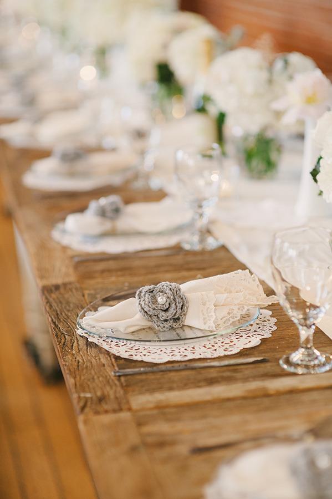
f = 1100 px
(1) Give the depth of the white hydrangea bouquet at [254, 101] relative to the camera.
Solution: Maybe 8 feet.
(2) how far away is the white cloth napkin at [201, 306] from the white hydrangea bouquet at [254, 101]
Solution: Estimated: 3 feet.
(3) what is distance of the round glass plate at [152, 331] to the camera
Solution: Estimated at 5 feet.
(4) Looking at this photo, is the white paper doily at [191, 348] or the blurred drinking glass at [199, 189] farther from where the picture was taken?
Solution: Farther: the blurred drinking glass
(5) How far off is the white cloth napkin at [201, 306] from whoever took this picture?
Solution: Approximately 5 feet.
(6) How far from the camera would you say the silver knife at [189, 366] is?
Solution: Around 5 feet.
